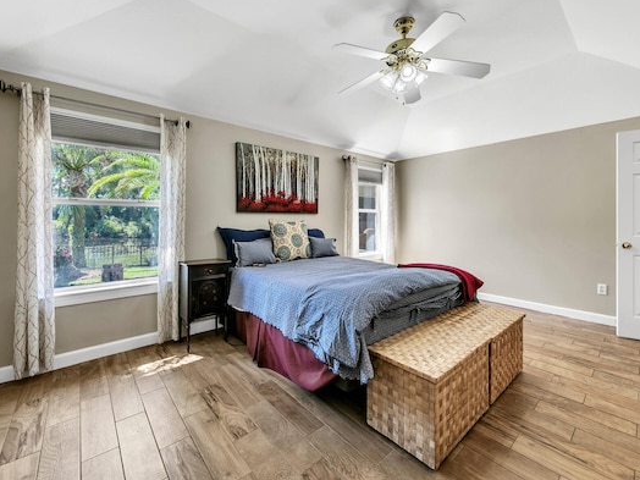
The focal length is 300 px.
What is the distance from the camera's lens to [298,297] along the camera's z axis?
210 cm

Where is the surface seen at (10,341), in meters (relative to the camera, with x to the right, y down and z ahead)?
(-2.28, 0.75, 2.33)

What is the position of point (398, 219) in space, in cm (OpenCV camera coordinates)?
(141, -37, 531)

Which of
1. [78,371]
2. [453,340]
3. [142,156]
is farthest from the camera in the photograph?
[142,156]

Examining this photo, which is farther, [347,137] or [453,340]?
[347,137]

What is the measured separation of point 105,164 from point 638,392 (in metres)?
4.46

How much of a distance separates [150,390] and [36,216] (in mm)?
1536

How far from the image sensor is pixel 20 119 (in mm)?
2275

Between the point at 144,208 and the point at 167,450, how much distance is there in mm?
2170

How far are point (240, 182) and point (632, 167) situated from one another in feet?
13.1

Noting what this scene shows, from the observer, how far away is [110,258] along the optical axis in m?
2.86

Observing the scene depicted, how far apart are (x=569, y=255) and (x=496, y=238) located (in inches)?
32.7

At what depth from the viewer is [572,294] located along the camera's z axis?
11.5 ft

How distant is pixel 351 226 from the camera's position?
179 inches

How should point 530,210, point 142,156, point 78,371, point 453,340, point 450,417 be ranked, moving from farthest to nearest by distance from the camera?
1. point 530,210
2. point 142,156
3. point 78,371
4. point 453,340
5. point 450,417

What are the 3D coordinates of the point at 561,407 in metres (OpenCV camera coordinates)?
(1.51, 1.04, 1.85)

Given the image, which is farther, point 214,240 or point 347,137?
point 347,137

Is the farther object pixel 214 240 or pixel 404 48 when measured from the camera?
pixel 214 240

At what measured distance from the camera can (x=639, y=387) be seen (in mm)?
2037

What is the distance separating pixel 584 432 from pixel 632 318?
208cm

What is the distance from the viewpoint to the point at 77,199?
2.62 m

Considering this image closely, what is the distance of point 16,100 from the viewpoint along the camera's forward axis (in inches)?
90.8

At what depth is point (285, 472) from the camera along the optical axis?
144 cm
